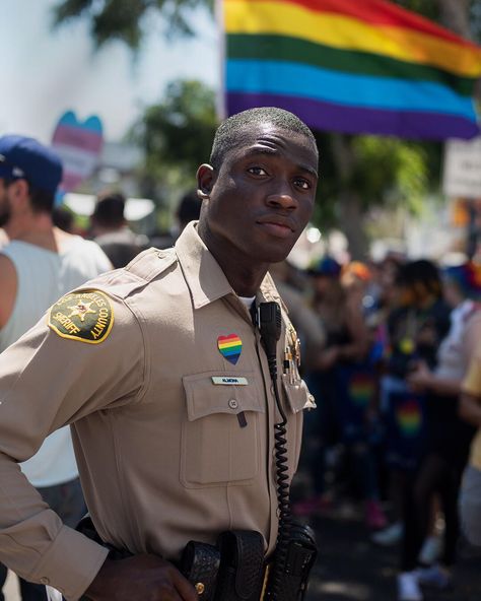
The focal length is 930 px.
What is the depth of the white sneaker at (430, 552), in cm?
587.5
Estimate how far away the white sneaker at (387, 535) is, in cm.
665.6
